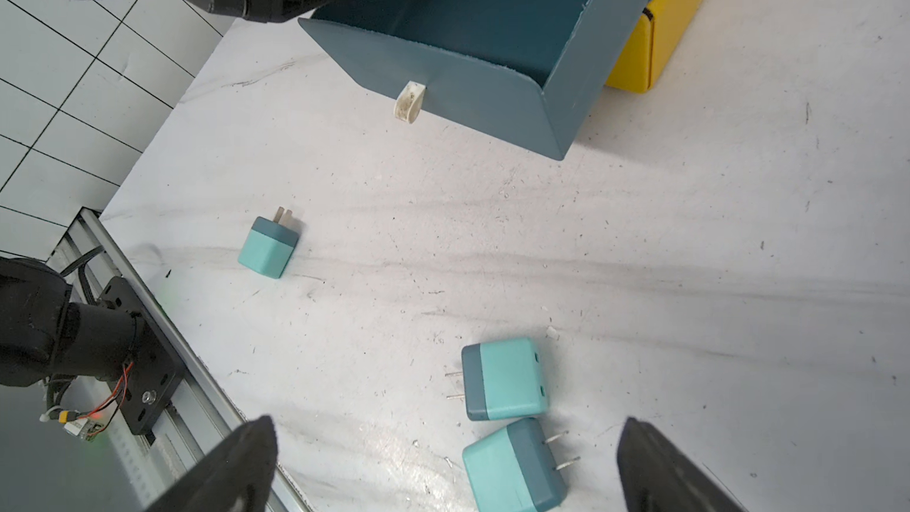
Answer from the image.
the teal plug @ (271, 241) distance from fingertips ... 0.316 metres
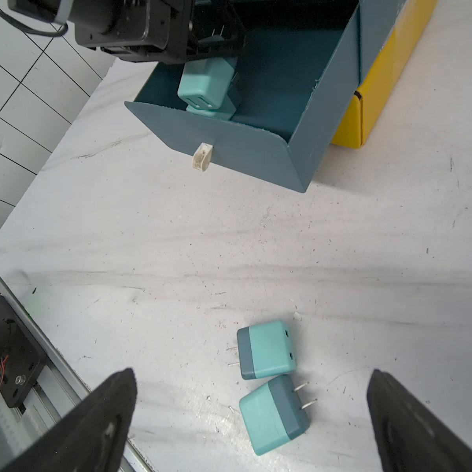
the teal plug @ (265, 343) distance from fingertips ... 0.144 metres
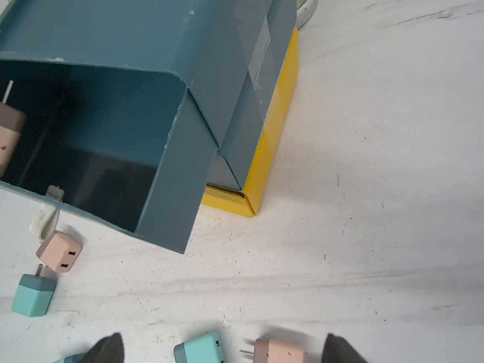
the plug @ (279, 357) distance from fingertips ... 0.190 metres
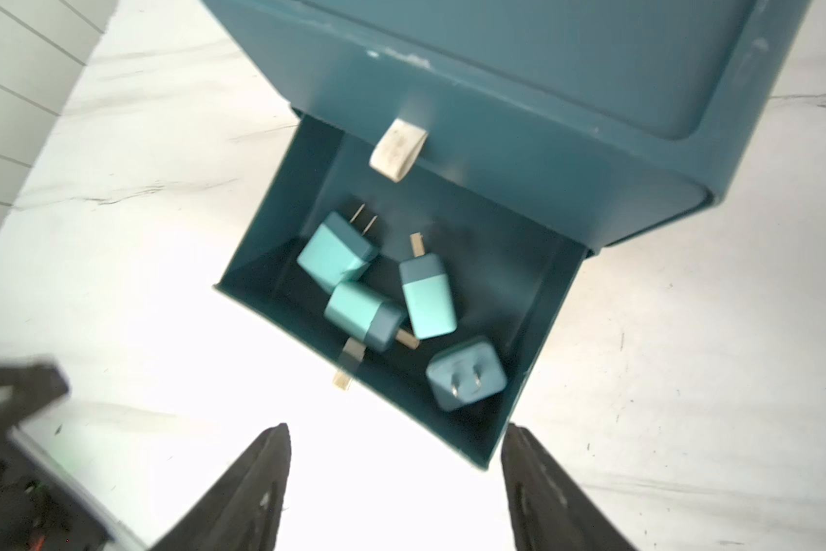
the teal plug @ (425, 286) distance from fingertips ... 0.136 metres
